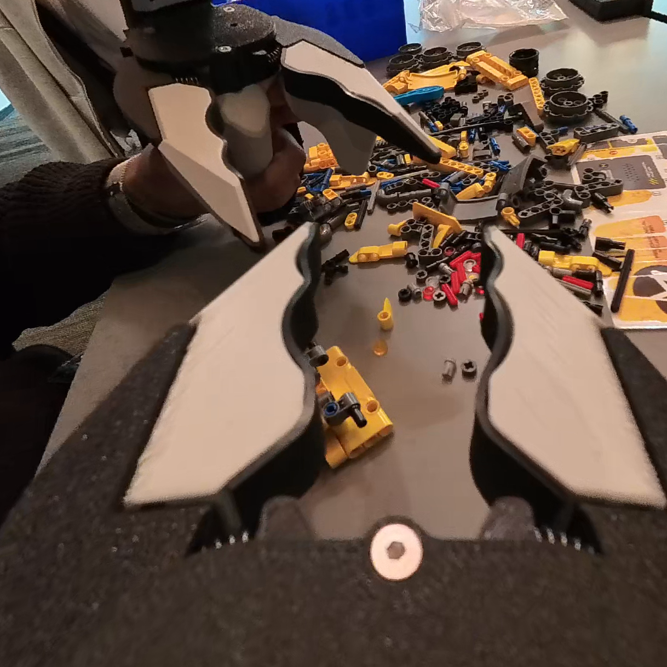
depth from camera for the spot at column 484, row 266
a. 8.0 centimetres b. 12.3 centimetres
b

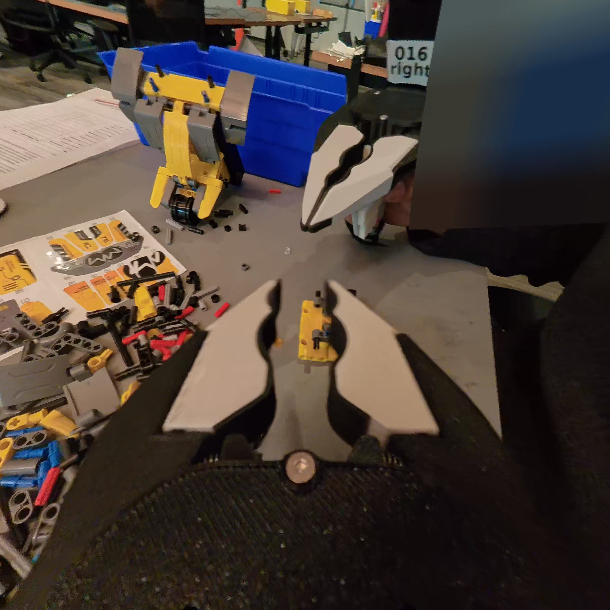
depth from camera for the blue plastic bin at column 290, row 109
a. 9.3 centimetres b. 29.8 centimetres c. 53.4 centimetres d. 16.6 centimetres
b

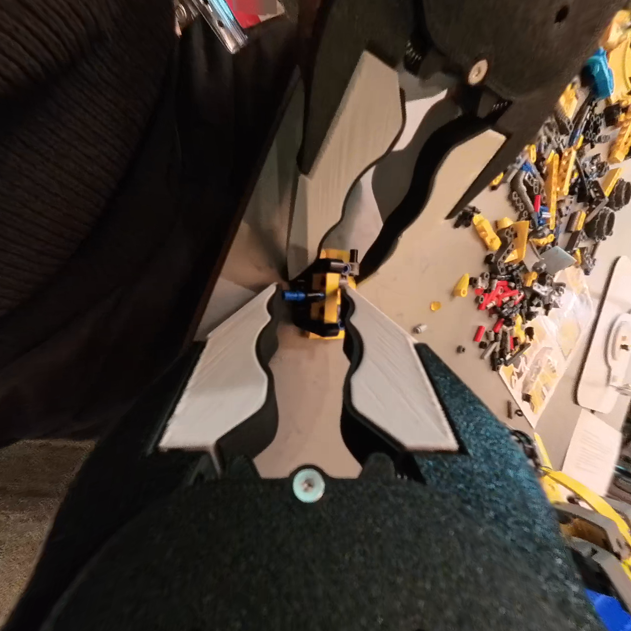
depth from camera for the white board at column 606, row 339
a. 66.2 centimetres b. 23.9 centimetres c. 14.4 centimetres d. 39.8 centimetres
d

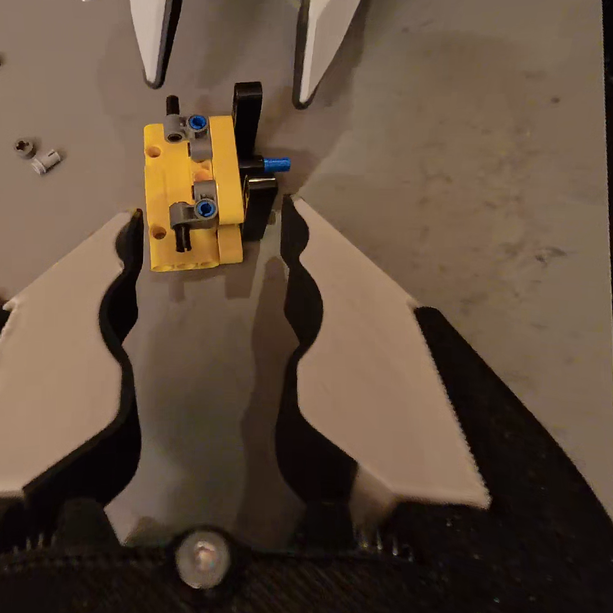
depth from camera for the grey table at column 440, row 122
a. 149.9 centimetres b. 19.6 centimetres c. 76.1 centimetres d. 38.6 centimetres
b

